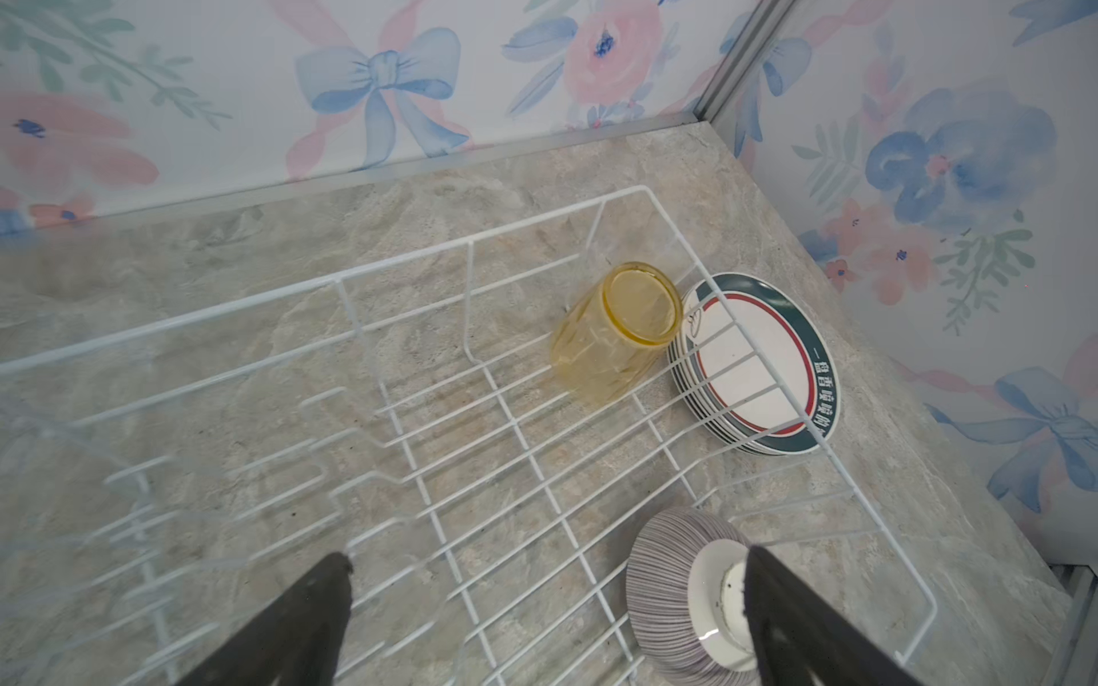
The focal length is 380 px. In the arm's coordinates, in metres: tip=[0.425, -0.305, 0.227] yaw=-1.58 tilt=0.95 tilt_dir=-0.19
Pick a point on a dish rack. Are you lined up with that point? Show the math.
Dish rack: pixel (349, 410)
Where the gripper would land if it went straight down: (463, 565)
Gap right in the picture ≈ -0.096 m
Gap up in the picture ≈ 0.100 m
Picture right, in the arm's axes = (cos(yaw), sin(yaw)) = (cos(-1.58), sin(-1.58)) = (-0.009, -1.000)
Picture up, in the arm's axes = (-sin(yaw), cos(yaw)) = (1.000, -0.009)
Move = gap right × picture right + gap up × picture up = -0.096 × (-0.009, -1.000) + 0.100 × (1.000, -0.009) = (0.101, 0.095) m
Goal = tip + move = (0.425, -0.305) + (0.101, 0.095) = (0.526, -0.210) m
Length of the move = √(0.101² + 0.095²) = 0.139 m
Lined up (within 0.02 m)? 0.139 ≥ 0.02, so no
